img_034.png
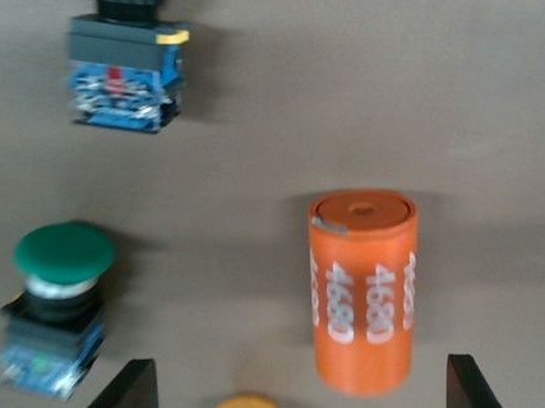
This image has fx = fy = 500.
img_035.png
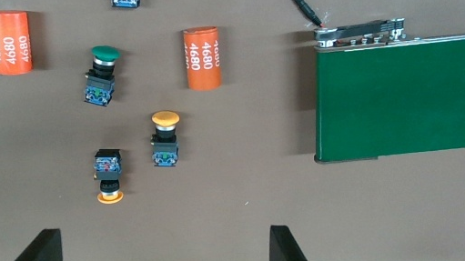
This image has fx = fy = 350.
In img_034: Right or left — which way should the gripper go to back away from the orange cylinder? left
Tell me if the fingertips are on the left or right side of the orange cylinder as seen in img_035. right
